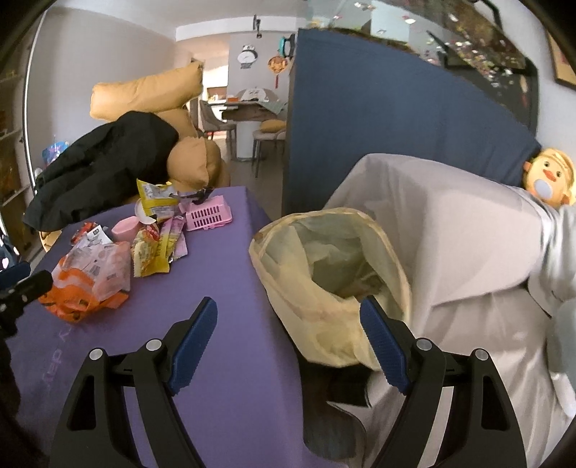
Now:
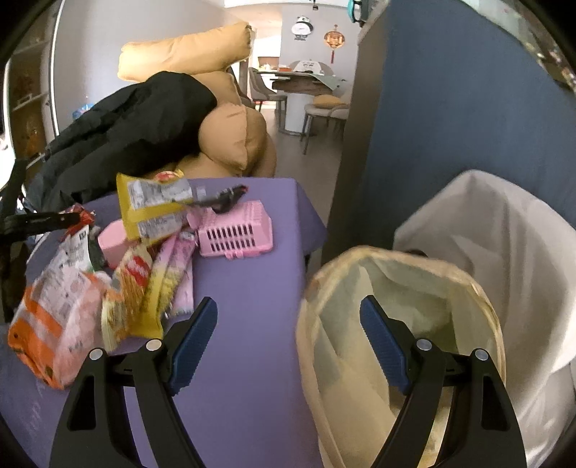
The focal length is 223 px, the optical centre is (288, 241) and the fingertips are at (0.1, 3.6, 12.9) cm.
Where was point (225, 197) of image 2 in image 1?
[200, 193]
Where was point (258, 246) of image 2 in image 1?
[223, 220]
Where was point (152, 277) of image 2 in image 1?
[161, 238]
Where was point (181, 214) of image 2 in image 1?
[173, 206]
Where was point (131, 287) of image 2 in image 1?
[150, 240]
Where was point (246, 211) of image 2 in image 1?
[214, 201]
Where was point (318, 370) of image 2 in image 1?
[267, 269]
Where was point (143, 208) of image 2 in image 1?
[153, 199]
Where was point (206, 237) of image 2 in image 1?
[190, 217]
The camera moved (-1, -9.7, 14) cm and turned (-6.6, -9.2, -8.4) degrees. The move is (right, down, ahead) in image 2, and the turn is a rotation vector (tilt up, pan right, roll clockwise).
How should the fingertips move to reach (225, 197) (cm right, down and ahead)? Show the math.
Same point in image 1: (200, 193)
Lens distortion: too large to triangulate
Depth ≈ 23.3 cm
Right of the camera ≈ -6.9 cm
Down from the camera ≈ -4.9 cm
From the fingertips = (right, down, depth) − fingertips = (-6.9, -4.9, 23.3) − (0.1, 3.6, 12.9) = (-7.0, -8.5, 10.4) cm
Between the fingers? no
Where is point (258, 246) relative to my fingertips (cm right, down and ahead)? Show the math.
Same point in image 1: (223, 220)
Lens distortion: small
Without the rotation = (223, 220) rotated by (6.6, 9.2, 8.4) degrees = (265, 188)
Disparity in y = 188 − 246 = -58 px
Pixels from centre = 188 − 241 = -53 px
Depth = (focal length × move down − pixels from centre × move ahead) / disparity = (223 × (-9.7) − (-53) × 14) / (-58) = (-2163.1 − (-742)) / (-58) = -1421.1 / (-58) = 24.5 cm
Right of the camera = (x − centre x) × depth / focal length = (258 − 288) × 24.5 / 223 = -3.3 cm
Down from the camera = (y − centre y) × depth / focal length = (246 − 241) × 24.5 / 223 = 0.5 cm
From the fingertips = (right, down, depth) − fingertips = (-3.3, 0.5, 24.5) − (0.1, 3.6, 12.9) = (-3.4, -3.1, 11.6) cm
Between the fingers? no
